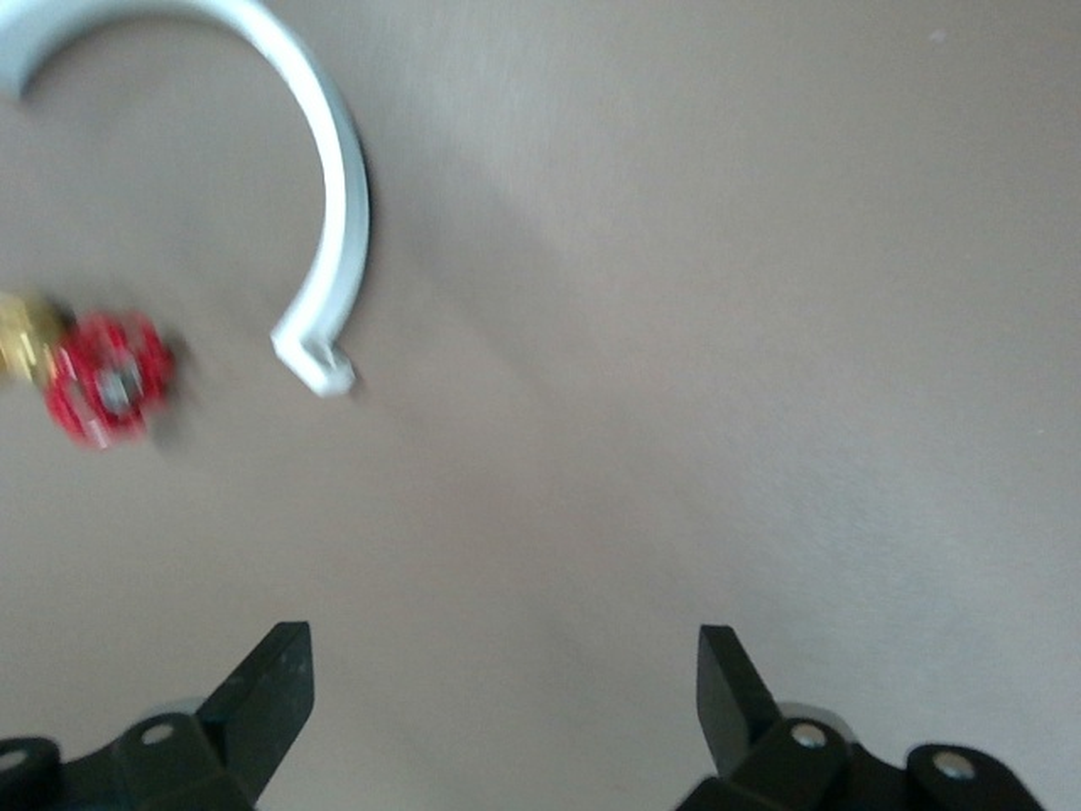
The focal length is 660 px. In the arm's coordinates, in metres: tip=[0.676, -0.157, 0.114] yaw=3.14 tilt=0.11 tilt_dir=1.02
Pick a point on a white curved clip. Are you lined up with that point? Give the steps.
White curved clip: pixel (306, 353)
Spot straight below the gripper: (538, 506)
Error right in the image ≈ -0.086 m
Error up in the image ≈ 0.069 m
Image right, in the arm's axes = (cos(yaw), sin(yaw)) = (cos(3.14), sin(3.14)) = (-1.000, 0.002)
Image up, in the arm's axes = (-sin(yaw), cos(yaw)) = (-0.002, -1.000)
Move = error right * image right + error up * image up = -0.086 * (-1.000, 0.002) + 0.069 * (-0.002, -1.000) = (0.086, -0.069) m
Target = tip + move = (0.676, -0.157) + (0.086, -0.069) = (0.762, -0.226) m
Distance to move = sqrt(0.086^2 + (-0.069)^2) = 0.110 m
Lined up (within 0.02 m)? 0.110 >= 0.02, so no
